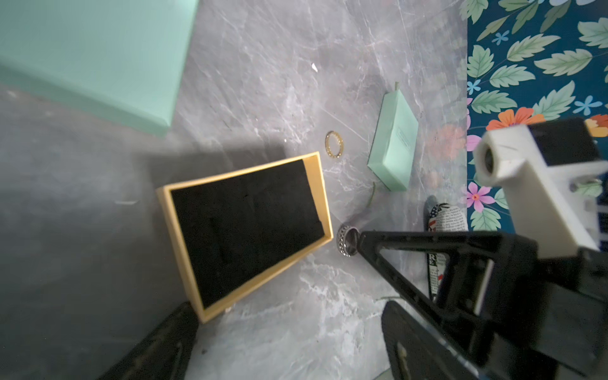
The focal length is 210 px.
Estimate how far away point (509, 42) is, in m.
0.463
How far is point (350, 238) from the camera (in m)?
0.175
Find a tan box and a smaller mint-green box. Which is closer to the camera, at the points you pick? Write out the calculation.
Tan box: pixel (207, 312), depth ≈ 8.5 cm
Smaller mint-green box: pixel (393, 145), depth ≈ 19.7 cm
Compare the depths: 8.5 < 19.7
Closer: tan box
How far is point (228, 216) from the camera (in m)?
0.092
